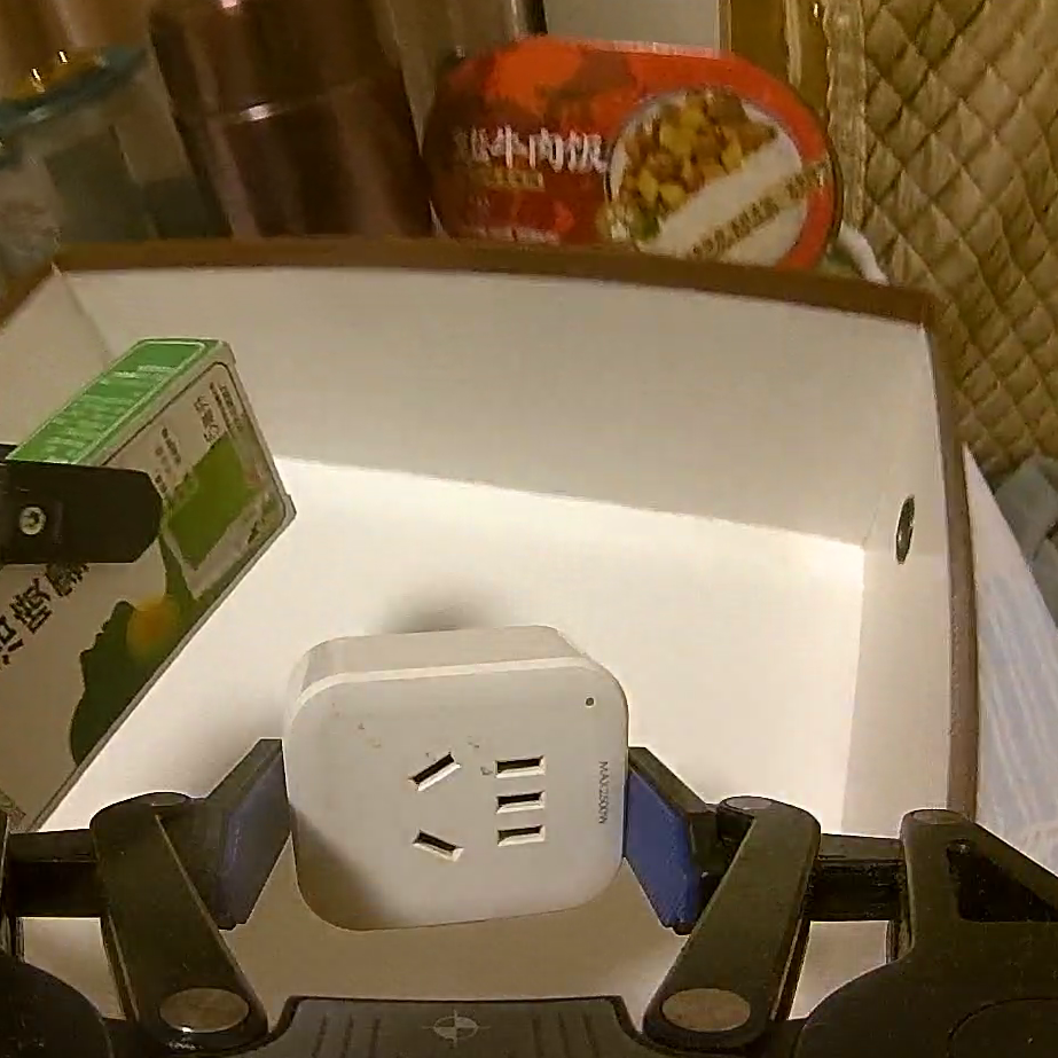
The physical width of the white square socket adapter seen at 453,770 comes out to 1.9 inches.
